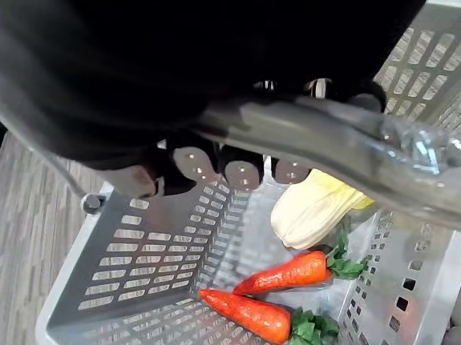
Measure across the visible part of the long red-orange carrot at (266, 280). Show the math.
Physical size ≈ 13.0 cm
Opposite edges: (234, 289), (326, 264)
Size in the image = sqrt((326 - 234)^2 + (289 - 264)^2) = 95 px
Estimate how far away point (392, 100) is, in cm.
25.0
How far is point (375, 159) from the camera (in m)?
0.06
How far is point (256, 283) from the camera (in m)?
0.32
